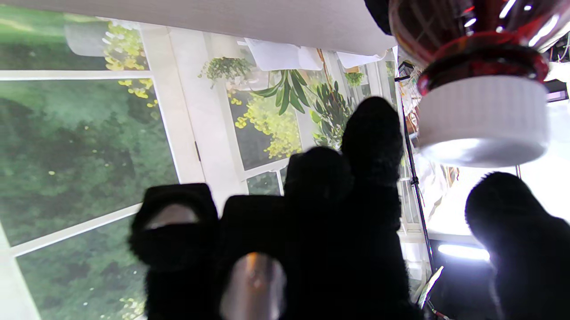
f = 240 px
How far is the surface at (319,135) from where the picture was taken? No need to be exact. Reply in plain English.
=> The camera's distance to the surface at (319,135) comes out to 728mm.
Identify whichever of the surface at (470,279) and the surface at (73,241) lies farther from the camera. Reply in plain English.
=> Between the surface at (73,241) and the surface at (470,279), the one that lies farther from the camera is the surface at (470,279).
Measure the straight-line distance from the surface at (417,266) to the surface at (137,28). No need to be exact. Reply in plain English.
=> The surface at (137,28) lies at a distance from the surface at (417,266) of about 1372mm.
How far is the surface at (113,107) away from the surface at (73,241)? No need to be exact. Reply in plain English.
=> The direct distance between the surface at (113,107) and the surface at (73,241) works out to 195mm.
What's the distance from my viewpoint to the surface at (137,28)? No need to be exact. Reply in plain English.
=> Looking through the camera, the surface at (137,28) is about 391mm away.
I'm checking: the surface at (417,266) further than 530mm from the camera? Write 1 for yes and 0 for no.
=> 1
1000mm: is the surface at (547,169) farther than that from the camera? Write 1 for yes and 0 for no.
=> 1
